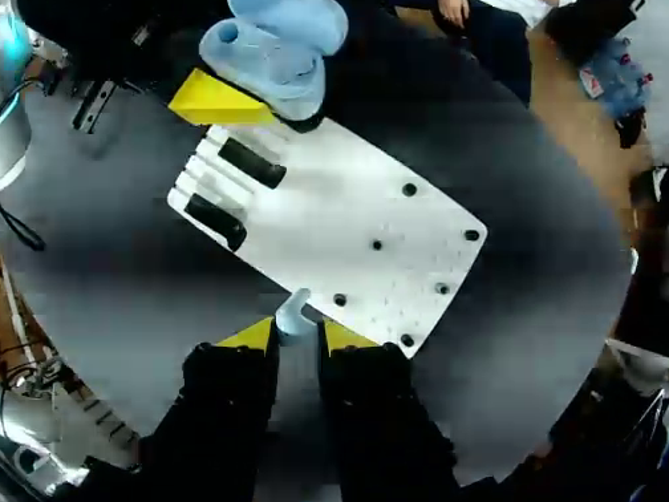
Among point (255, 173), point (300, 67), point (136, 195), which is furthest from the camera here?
point (136, 195)

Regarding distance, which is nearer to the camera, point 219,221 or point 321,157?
point 219,221

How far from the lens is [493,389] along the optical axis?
0.29 metres

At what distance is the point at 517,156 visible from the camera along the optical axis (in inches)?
10.60

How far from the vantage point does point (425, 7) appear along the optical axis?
1.962ft

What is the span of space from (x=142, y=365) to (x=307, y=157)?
31.0 cm

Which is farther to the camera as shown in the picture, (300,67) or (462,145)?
(462,145)

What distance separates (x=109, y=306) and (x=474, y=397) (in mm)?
459

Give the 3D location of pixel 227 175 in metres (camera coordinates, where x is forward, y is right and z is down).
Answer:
(0.248, -0.102, -0.071)

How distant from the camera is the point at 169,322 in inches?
10.26

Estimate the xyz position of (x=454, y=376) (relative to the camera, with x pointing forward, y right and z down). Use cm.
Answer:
(28.1, 14.0, 14.7)

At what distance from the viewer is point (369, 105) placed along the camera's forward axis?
10.15 inches

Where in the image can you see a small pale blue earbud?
(292,311)

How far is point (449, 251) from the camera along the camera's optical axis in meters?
0.26

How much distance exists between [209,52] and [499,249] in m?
0.31

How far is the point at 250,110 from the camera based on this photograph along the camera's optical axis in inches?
3.66

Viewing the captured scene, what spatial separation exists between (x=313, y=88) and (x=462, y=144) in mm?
238

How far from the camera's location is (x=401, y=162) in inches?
10.36
